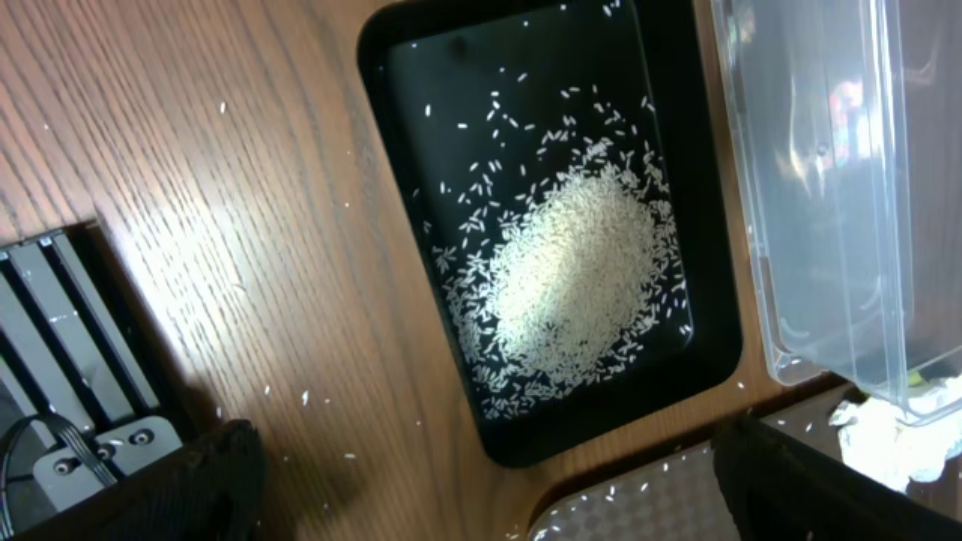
In the photo, the black tray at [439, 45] is found to the left of the gripper.
The camera depth at the black tray is 27.8 cm.
